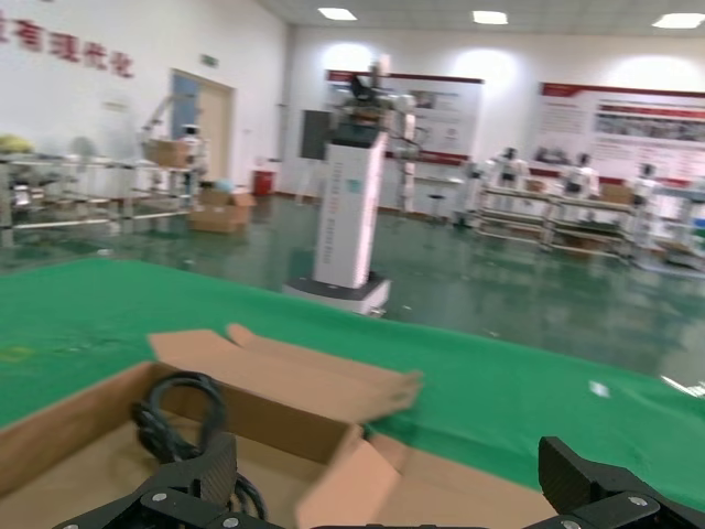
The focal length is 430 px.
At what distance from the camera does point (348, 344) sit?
0.699m

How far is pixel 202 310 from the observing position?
2.515ft

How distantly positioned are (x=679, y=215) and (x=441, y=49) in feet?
12.901

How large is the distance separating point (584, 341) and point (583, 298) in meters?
1.103

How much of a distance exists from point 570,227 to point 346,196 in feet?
13.846

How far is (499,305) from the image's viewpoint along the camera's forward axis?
137.06 inches

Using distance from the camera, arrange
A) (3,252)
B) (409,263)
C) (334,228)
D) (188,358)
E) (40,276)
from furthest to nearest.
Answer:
(409,263) > (3,252) > (334,228) > (40,276) > (188,358)

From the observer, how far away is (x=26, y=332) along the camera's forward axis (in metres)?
0.607

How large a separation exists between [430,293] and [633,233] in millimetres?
3541

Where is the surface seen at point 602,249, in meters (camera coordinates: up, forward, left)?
(0.231, 5.664, -3.266)

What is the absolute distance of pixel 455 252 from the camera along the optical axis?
509.0cm

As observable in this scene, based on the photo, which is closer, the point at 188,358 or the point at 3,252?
the point at 188,358

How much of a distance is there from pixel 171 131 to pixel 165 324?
18.609 ft

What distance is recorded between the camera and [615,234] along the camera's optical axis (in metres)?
5.500

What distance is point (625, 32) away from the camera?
5603mm

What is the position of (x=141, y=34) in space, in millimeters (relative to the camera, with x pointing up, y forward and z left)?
(2738, 5029, 2513)

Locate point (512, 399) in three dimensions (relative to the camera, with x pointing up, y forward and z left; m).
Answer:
(-0.177, 0.575, -0.211)

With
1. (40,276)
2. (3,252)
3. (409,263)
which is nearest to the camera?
(40,276)

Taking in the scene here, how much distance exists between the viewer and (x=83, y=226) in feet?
14.739

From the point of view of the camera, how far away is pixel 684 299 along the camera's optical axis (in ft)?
13.732

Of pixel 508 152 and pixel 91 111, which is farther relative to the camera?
pixel 508 152

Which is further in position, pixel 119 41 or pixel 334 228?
pixel 119 41

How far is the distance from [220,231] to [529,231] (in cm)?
411.9
